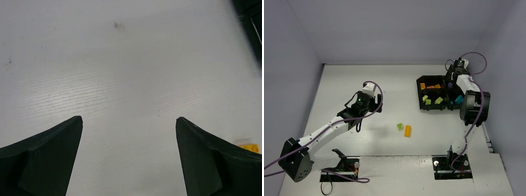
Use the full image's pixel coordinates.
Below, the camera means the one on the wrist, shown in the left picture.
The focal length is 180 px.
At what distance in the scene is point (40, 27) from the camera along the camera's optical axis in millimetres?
311

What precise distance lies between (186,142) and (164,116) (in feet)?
0.609

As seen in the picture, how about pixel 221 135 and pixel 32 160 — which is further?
pixel 221 135

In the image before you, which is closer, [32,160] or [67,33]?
[32,160]

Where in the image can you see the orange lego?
(246, 147)

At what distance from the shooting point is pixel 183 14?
1.121 feet

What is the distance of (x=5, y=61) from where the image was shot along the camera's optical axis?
294mm

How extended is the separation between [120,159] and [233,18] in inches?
13.70

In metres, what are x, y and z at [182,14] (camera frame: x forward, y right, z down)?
(0.342, 0.100, -0.162)

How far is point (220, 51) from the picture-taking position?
0.334 metres

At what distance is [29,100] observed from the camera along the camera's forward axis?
0.286 metres

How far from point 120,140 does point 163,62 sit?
0.155 m

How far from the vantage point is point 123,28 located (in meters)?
0.324

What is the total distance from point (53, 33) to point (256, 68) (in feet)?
1.245

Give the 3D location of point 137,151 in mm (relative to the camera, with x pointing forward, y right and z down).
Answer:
(286, 10, 87)

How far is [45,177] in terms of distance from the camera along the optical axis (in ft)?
0.298

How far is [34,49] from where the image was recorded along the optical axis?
11.90 inches
